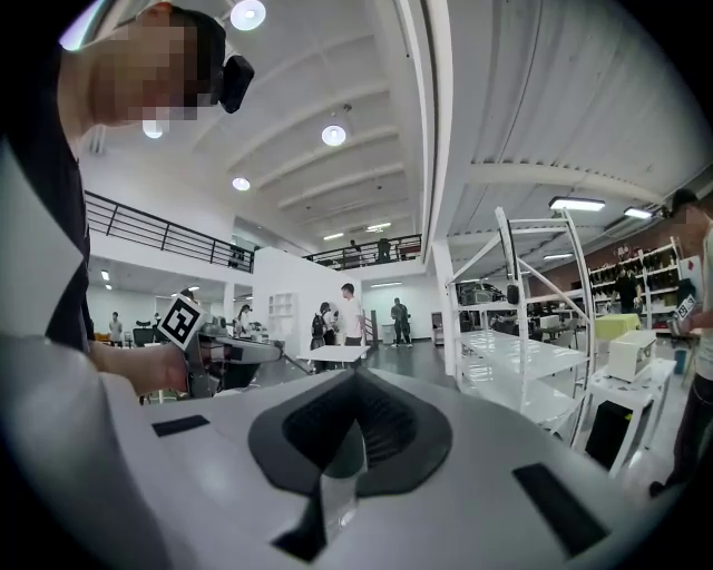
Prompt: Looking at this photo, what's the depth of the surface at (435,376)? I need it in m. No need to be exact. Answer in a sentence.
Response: The range from the camera to the surface at (435,376) is 2.5 m.

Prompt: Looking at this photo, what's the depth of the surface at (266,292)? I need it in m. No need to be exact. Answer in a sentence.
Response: The range from the camera to the surface at (266,292) is 4.9 m.

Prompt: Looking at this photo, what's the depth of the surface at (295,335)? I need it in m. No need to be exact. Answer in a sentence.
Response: The range from the camera to the surface at (295,335) is 4.4 m.

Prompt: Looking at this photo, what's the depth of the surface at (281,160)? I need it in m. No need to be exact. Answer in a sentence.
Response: The range from the camera to the surface at (281,160) is 4.6 m.

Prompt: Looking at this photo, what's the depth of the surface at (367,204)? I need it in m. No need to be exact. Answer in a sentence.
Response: The range from the camera to the surface at (367,204) is 6.9 m.

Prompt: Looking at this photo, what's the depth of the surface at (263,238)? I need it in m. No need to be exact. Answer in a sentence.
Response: The range from the camera to the surface at (263,238) is 7.1 m.

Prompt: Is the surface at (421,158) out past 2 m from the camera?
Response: yes

